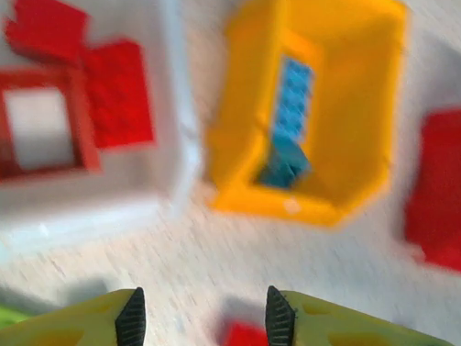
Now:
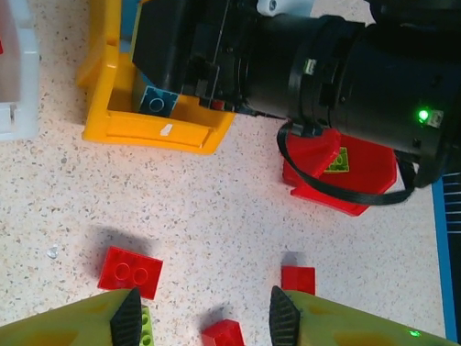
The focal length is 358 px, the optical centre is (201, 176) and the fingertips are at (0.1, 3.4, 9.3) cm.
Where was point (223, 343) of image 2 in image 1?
out of view
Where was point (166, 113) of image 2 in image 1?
[296, 186]
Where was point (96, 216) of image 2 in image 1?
[220, 285]
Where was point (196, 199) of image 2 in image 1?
[315, 264]
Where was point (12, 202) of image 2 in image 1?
[145, 272]
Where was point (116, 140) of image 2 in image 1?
[246, 210]
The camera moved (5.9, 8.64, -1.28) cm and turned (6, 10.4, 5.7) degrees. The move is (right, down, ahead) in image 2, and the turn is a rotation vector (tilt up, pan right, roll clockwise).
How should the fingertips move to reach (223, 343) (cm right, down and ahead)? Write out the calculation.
Match in image 1: out of view, so can't triangulate
Depth by eye ~ 32.0 cm
Right of the camera = (x - centre x) * depth / focal length = (223 - 201) * 32.0 / 358 = 2.0 cm
Down from the camera = (y - centre y) * depth / focal length = (343 - 176) * 32.0 / 358 = 14.9 cm
From the fingertips = (right, down, depth) - fingertips = (2.0, 14.9, 32.0) - (0.1, 3.4, 9.3) = (1.9, 11.5, 22.7) cm
If I closed now, would that point be between the fingertips? no
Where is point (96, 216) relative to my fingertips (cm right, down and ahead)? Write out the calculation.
Match in image 1: (220, 285)
Lens distortion: small
Without the rotation = (220, 285) rotated by (-6, -10.4, -5.7) degrees = (167, 329)
Disparity in y = 329 - 216 = 113 px
Pixels from centre = 329 - 176 = 153 px
Depth = (focal length * move down - pixels from centre * move ahead) / disparity = (358 * 8.64 - 153 * (-1.28)) / 113 = (3093.12 - (-195.84)) / 113 = 3288.96 / 113 = 29.1 cm
Right of the camera = (x - centre x) * depth / focal length = (96 - 201) * 29.1 / 358 = -8.5 cm
Down from the camera = (y - centre y) * depth / focal length = (216 - 176) * 29.1 / 358 = 3.3 cm
From the fingertips = (right, down, depth) - fingertips = (-8.5, 3.3, 29.1) - (0.1, 3.4, 9.3) = (-8.6, -0.1, 19.8) cm
If I closed now, would that point be between the fingertips? no
